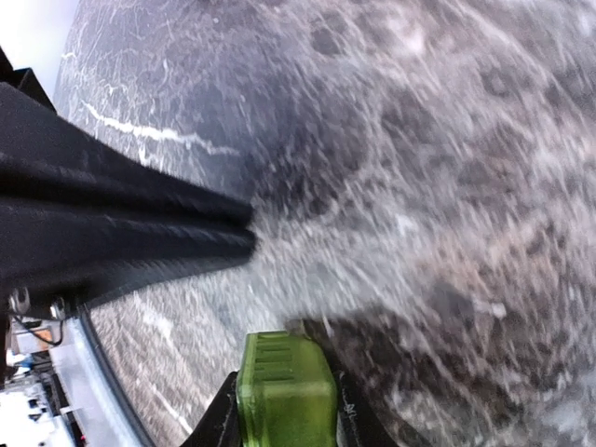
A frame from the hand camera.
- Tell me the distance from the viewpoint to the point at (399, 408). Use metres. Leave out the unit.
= 0.082
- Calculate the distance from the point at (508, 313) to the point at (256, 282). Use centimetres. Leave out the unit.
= 8.5
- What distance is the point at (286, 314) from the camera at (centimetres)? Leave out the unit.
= 10.9
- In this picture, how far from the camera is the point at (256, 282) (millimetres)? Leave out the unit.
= 117
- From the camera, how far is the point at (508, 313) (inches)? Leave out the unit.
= 2.5
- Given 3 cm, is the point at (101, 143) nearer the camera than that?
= no
